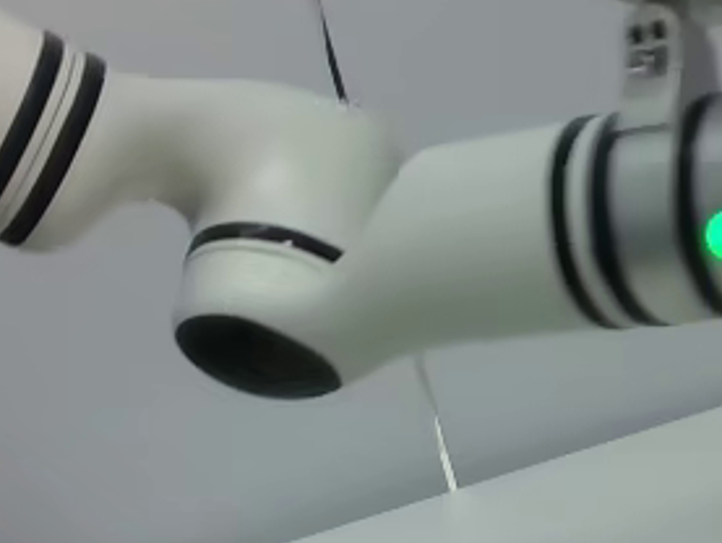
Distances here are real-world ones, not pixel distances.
The vector from pixel [433, 251] to pixel [452, 27] has a length of 0.38 meters.
Along the camera's viewing axis, pixel [452, 27] is 0.80 meters out.
The range from the camera to pixel [574, 152] is 0.42 meters.
Weighing pixel [548, 468] against pixel [433, 251] for camera distance, the nearer is pixel [433, 251].
